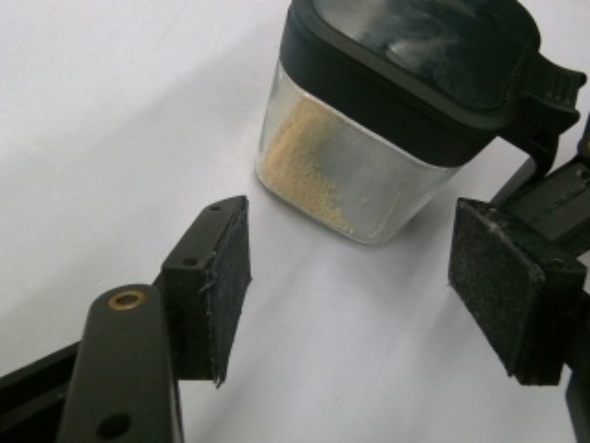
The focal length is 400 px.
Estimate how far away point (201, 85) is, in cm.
20.1
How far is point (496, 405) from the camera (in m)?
0.162
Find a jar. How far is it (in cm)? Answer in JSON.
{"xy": [362, 174], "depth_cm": 14.5}
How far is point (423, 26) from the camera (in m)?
0.130
